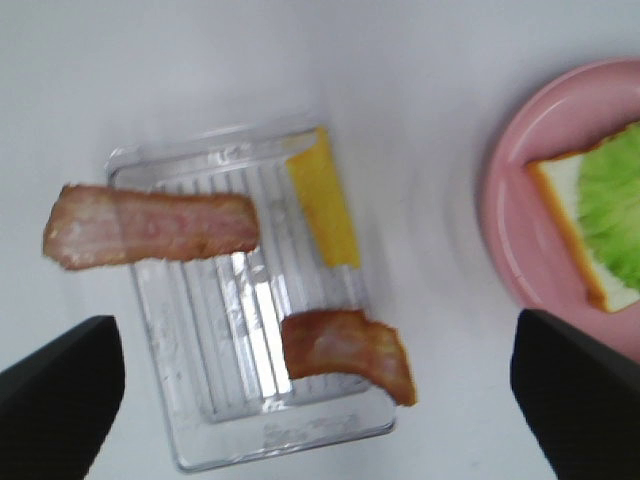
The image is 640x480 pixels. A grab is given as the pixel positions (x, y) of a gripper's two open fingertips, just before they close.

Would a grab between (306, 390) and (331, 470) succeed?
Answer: Yes

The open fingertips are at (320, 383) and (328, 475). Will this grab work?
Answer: Yes

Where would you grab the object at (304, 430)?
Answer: [[314, 395], [325, 462]]

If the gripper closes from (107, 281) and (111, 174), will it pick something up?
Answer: Yes

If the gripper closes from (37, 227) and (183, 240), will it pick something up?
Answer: Yes

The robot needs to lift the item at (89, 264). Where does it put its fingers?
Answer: [[87, 172], [152, 274]]

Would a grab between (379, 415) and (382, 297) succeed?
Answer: Yes

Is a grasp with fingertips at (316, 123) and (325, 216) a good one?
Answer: No

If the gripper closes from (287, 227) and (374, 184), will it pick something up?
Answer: Yes

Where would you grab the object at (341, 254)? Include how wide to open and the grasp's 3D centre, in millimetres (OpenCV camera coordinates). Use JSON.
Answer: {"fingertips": [[298, 203], [359, 195]], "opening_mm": 40, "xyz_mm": [7, -12, 320]}

